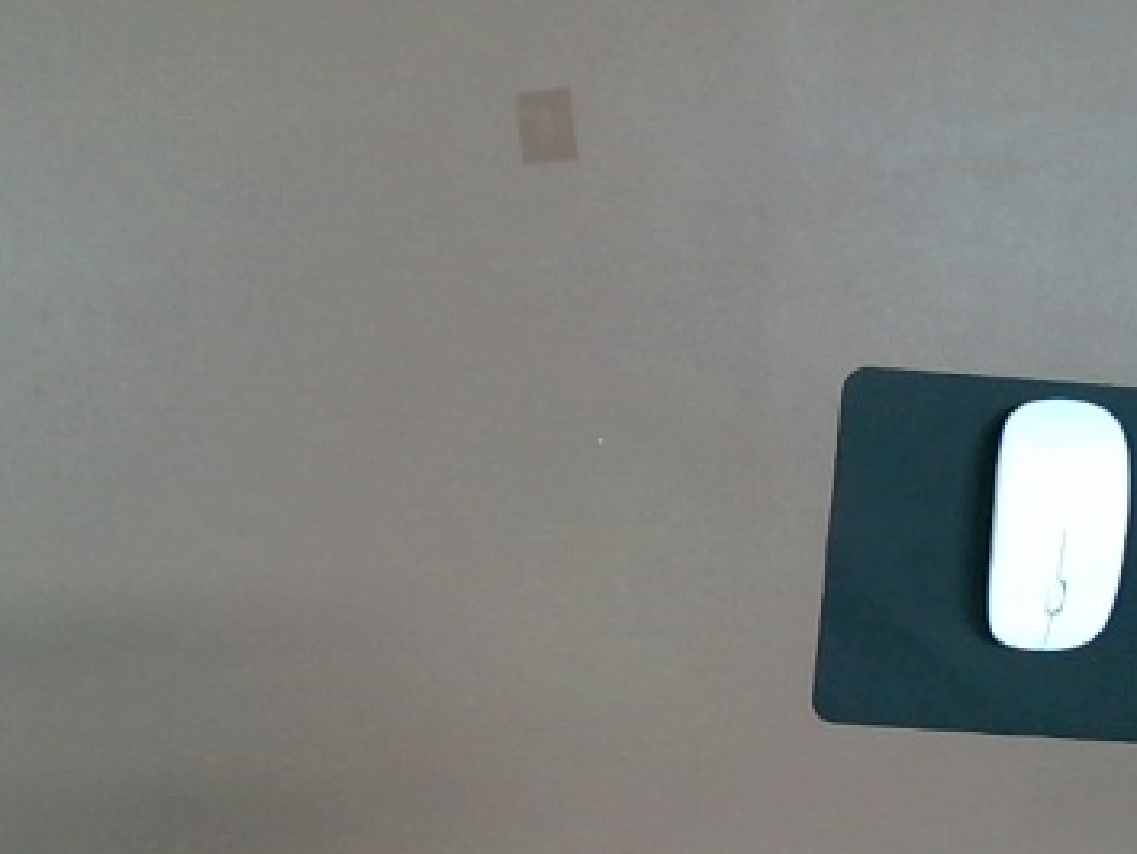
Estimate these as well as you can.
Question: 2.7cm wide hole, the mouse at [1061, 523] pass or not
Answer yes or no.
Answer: No.

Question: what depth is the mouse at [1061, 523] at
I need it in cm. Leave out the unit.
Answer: 54.7

